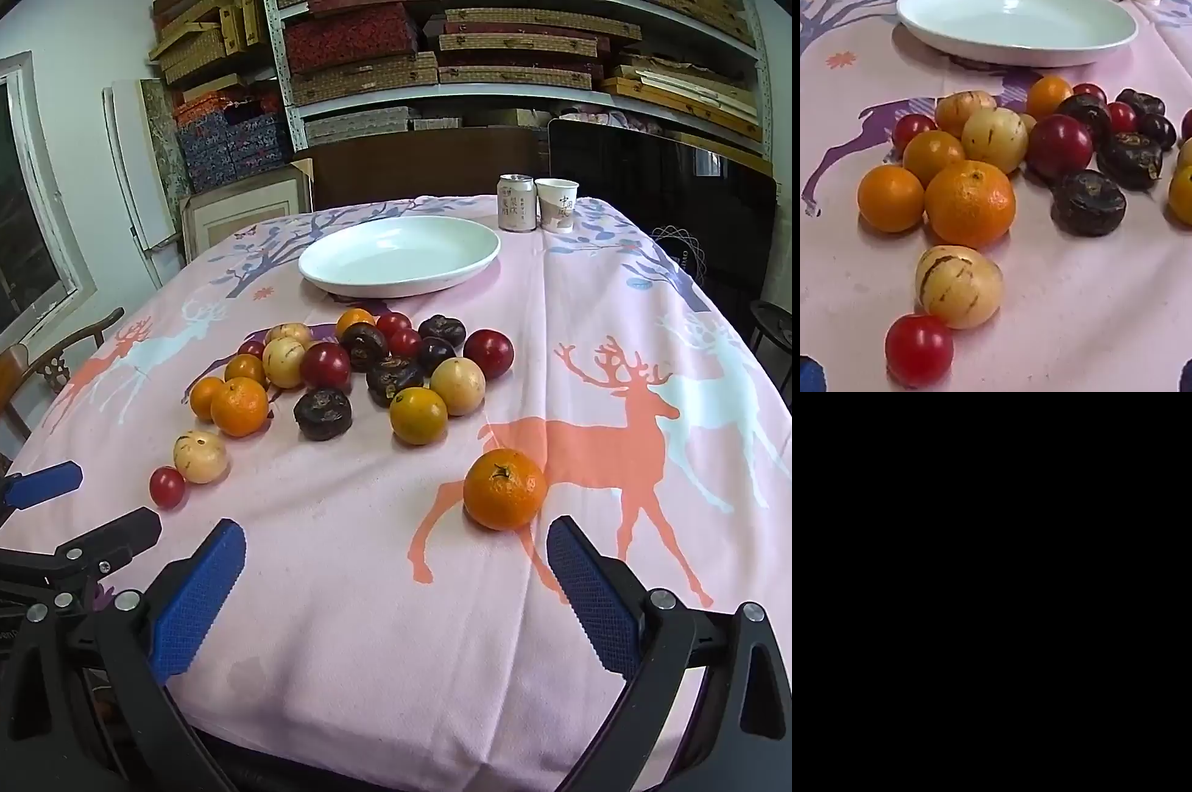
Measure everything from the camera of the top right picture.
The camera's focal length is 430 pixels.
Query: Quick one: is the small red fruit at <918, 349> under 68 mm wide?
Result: Yes
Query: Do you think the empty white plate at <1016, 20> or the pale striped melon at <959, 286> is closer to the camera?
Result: The pale striped melon
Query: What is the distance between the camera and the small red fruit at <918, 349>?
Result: 167 mm
